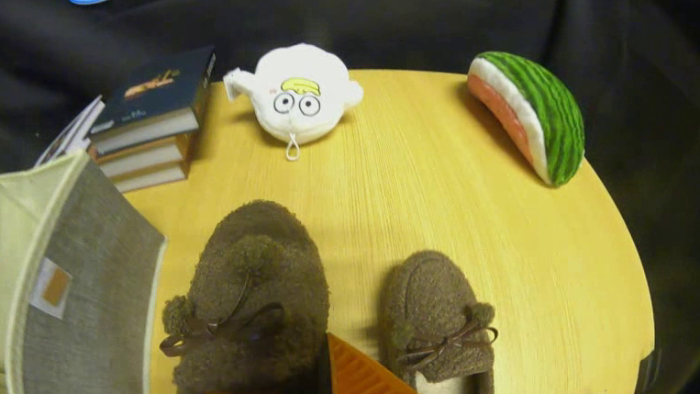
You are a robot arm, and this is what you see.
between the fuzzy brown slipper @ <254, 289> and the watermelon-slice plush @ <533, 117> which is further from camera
Probably the watermelon-slice plush.
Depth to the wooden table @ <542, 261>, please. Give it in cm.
Roughly 30.5 cm.
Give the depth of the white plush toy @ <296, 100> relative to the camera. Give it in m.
Roughly 0.374 m.
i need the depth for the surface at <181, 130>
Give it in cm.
Around 32.8 cm.
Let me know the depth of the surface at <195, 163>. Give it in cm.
The depth is 41.3 cm.
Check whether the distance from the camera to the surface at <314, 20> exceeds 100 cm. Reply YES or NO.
NO
